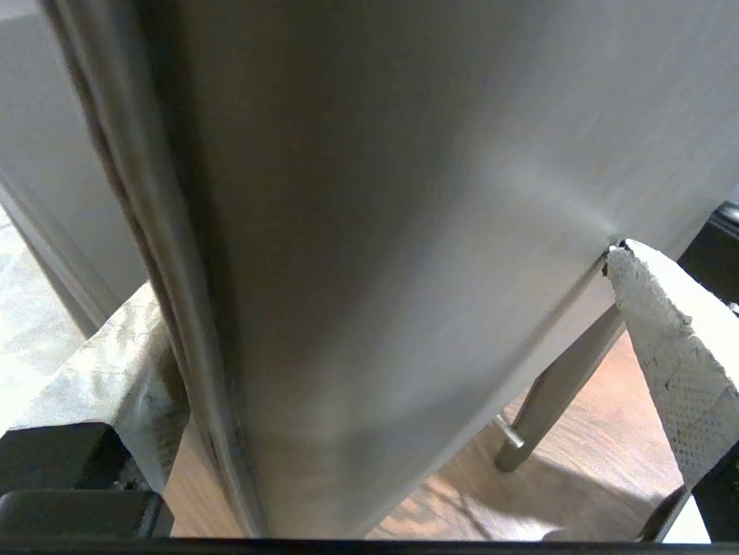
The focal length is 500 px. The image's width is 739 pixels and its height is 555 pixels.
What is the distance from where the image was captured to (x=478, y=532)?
70.3cm

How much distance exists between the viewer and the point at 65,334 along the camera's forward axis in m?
0.86

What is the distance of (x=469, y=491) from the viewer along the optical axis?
29.27 inches

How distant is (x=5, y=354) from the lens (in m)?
0.82

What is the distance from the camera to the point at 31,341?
844 millimetres

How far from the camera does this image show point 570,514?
0.73 m

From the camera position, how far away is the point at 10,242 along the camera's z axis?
992mm
